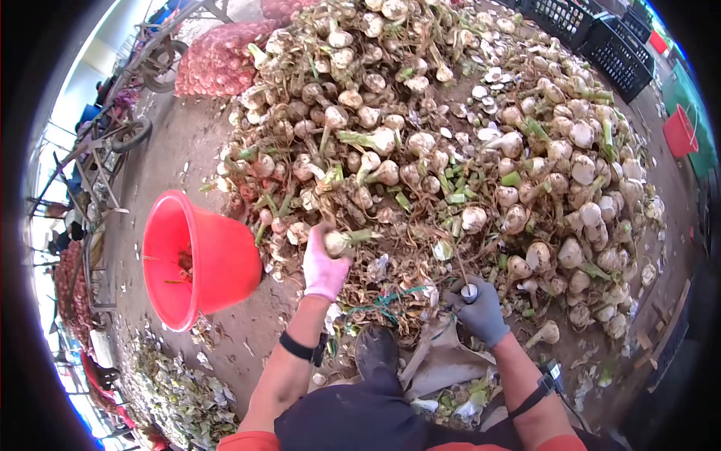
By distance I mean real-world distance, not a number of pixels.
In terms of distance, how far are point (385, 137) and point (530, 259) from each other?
39.4 centimetres

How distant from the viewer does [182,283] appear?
1.485 feet

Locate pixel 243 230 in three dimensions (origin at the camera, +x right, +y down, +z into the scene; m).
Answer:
(-0.334, 0.022, 0.522)

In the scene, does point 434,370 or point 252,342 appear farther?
point 252,342

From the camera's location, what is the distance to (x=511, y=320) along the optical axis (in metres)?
0.425

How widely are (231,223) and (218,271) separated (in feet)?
0.501

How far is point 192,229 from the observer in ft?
1.038

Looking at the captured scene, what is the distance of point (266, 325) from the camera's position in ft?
1.773

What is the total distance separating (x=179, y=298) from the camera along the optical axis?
17.82 inches

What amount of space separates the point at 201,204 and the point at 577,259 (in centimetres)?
109.1

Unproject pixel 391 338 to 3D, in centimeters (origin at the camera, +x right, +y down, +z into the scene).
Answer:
(3.8, 25.3, 45.8)

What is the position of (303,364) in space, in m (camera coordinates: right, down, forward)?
(-0.106, 0.214, 0.288)

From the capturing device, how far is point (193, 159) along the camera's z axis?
0.716m

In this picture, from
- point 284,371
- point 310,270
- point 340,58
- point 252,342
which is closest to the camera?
point 284,371

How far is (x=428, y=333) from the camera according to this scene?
0.429m

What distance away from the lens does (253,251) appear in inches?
20.25

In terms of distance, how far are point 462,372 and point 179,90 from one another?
165.5cm

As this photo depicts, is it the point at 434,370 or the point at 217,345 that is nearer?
the point at 434,370

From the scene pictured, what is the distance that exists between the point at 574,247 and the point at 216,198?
0.973m

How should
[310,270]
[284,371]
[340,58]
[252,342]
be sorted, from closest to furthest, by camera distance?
1. [284,371]
2. [310,270]
3. [340,58]
4. [252,342]

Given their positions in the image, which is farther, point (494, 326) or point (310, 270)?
point (310, 270)

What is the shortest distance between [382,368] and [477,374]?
0.715 feet

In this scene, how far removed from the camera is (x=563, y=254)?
346 millimetres
